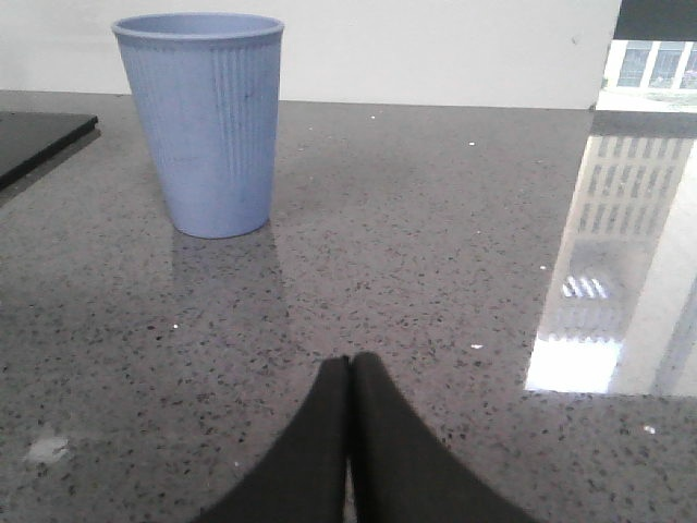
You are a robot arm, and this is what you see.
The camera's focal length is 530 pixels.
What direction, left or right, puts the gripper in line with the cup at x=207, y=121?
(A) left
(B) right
A
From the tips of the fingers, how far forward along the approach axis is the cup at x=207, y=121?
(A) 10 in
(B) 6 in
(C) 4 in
B
